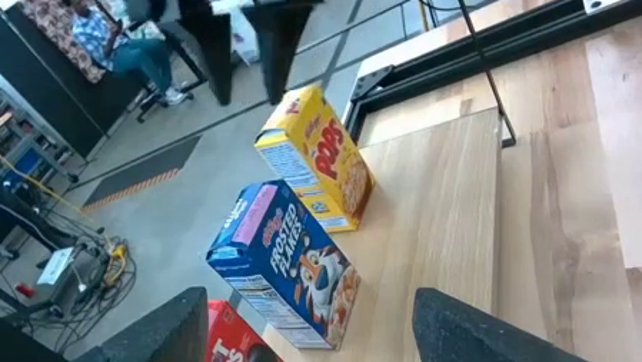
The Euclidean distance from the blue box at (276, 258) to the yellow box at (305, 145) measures 121mm.
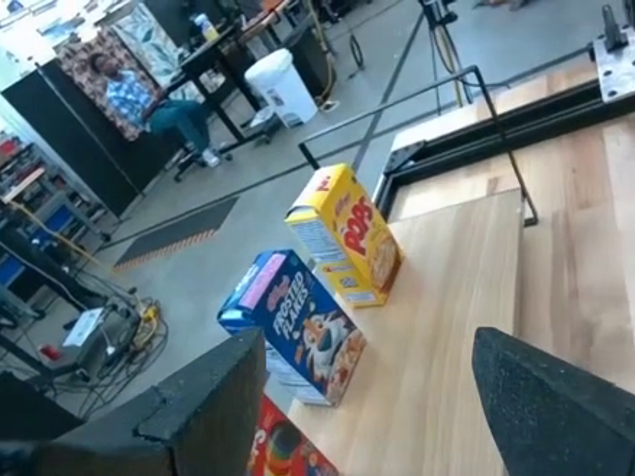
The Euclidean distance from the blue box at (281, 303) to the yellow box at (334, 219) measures 94mm.
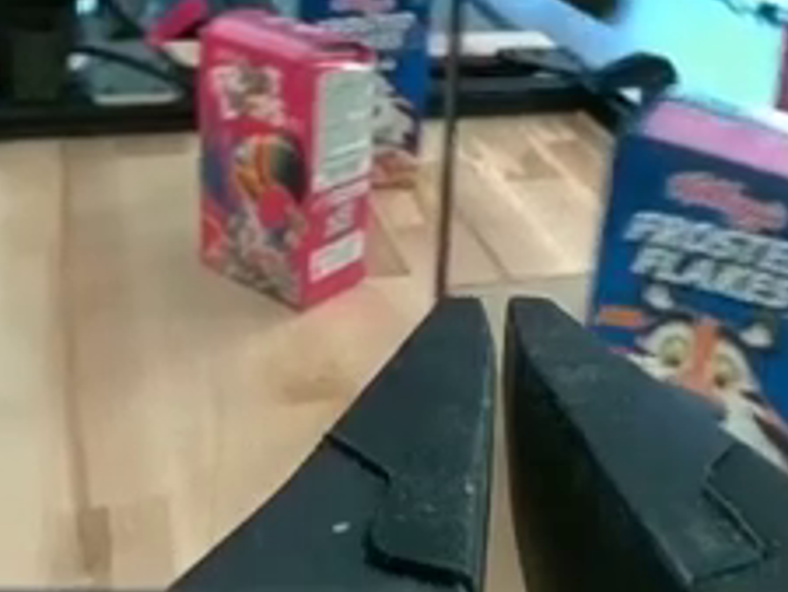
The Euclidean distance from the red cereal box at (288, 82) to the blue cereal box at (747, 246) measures 253mm.
